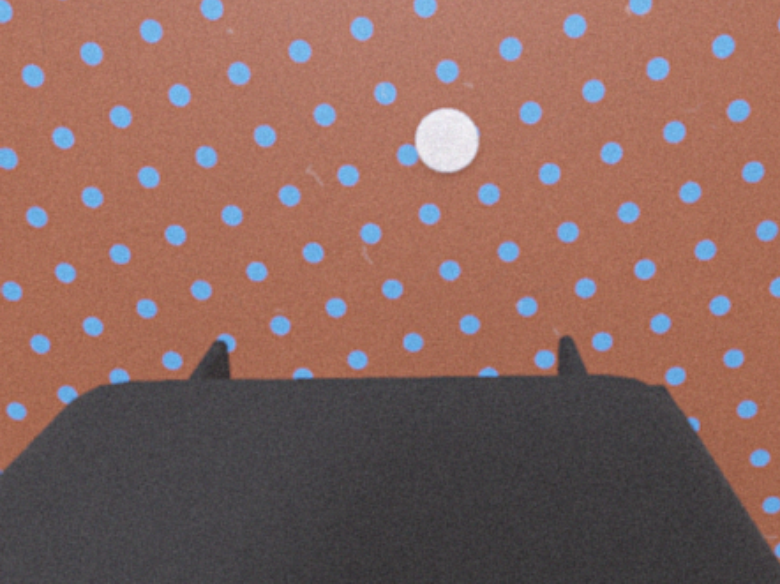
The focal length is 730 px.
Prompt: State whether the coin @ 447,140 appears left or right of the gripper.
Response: right

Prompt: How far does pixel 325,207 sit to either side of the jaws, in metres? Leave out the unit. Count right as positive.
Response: -0.031

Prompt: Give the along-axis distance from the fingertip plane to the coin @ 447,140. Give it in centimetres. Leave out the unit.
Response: 10.7

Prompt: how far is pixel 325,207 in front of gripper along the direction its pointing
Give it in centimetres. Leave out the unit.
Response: 11.0

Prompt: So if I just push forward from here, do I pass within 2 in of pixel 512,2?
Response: no

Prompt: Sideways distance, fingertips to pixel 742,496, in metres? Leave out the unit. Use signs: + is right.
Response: 0.136

